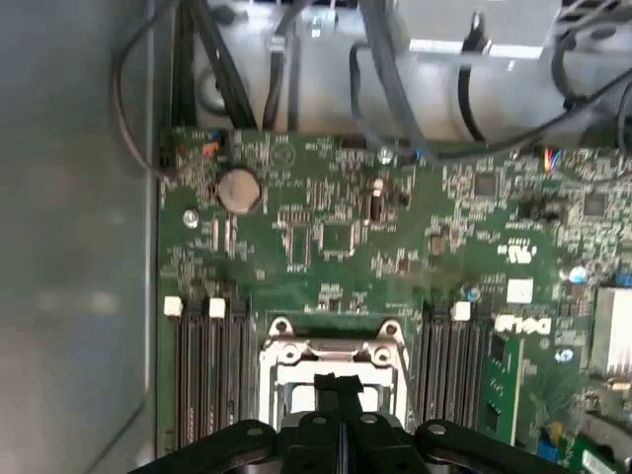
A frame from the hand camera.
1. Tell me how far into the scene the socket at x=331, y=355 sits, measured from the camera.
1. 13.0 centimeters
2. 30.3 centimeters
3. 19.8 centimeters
3.
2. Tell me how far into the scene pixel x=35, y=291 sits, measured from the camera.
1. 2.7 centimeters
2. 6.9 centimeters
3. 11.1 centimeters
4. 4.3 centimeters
3.
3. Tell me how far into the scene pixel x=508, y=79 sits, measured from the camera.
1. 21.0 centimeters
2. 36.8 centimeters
1.
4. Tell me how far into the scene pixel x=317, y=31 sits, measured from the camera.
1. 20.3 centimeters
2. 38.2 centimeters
1.
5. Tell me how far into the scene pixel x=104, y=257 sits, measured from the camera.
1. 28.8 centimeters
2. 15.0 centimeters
2.
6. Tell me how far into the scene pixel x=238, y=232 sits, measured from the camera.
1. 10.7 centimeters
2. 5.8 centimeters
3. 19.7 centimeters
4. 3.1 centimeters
3.
